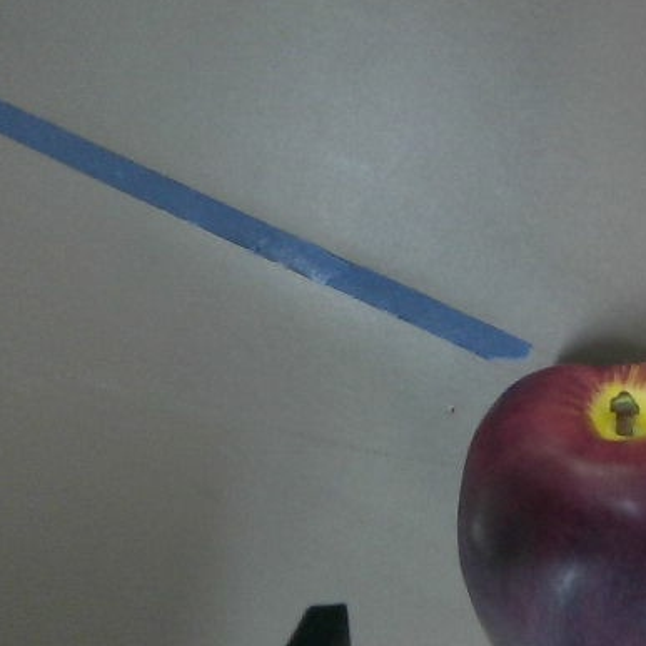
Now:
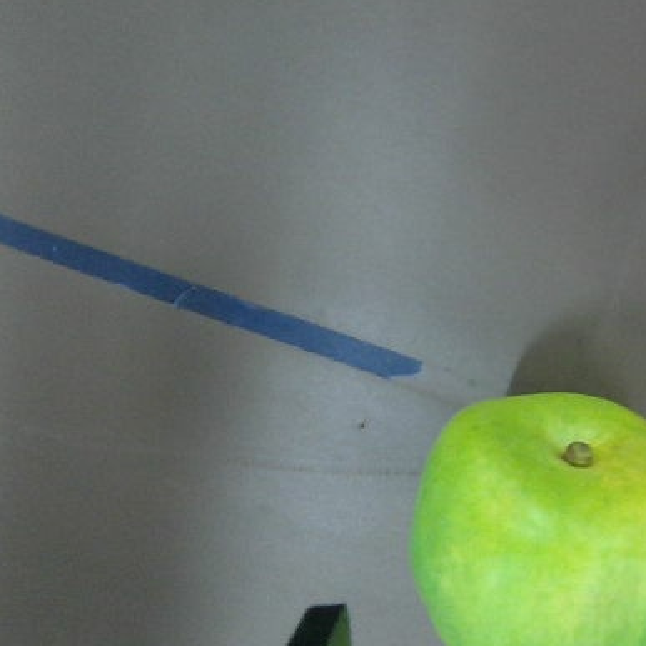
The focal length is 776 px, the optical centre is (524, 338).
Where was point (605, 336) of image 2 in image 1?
out of view
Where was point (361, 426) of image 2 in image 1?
[450, 410]
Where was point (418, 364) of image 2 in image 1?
[526, 347]
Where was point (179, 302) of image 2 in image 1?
[255, 249]
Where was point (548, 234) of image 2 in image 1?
out of view
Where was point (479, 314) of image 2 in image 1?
[608, 298]
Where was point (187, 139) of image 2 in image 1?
[286, 58]
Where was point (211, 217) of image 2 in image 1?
[303, 154]
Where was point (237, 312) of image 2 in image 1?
[322, 267]
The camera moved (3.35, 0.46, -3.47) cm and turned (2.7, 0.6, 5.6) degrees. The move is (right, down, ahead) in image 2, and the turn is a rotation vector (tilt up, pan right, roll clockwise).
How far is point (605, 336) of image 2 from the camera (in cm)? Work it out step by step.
Match in image 1: out of view, so can't triangulate
Estimated depth ≈ 23.7 cm
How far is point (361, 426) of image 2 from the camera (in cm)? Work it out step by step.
Match in image 1: (450, 410)
Lens distortion: small
Without the rotation = (450, 410) rotated by (-2.7, -0.6, -5.6) degrees = (451, 454)
Disparity in x = 451 − 361 = 90 px
Pixels from centre = 451 − 524 = -73 px
Depth = (focal length × move right − pixels from centre × move ahead) ÷ disparity = (776 × 3.35 − (-73) × (-3.47)) ÷ 90 = (2599.6 − 253.31) ÷ 90 = 2346.29 ÷ 90 = 26.1 cm
